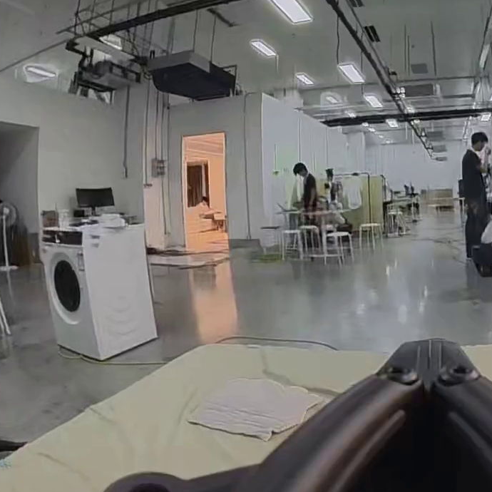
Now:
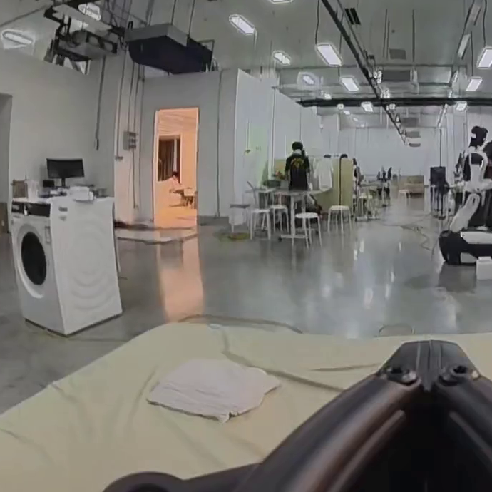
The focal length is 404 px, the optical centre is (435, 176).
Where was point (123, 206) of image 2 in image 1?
[154, 232]
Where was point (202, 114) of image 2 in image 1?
[229, 138]
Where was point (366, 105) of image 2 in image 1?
[391, 121]
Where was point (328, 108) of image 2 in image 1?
[353, 126]
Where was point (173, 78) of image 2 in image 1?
[198, 104]
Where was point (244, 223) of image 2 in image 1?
[275, 244]
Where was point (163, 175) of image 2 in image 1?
[193, 201]
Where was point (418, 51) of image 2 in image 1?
[440, 64]
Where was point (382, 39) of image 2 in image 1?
[403, 54]
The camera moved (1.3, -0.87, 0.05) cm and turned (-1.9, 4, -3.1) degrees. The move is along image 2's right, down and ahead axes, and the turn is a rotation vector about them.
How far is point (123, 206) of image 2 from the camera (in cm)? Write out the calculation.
Match in image 1: (154, 232)
Lens distortion: too large to triangulate
Estimated depth: about 621.1 cm
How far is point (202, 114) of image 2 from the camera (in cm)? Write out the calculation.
Match in image 1: (229, 138)
Lens distortion: too large to triangulate
Estimated depth: about 685.4 cm
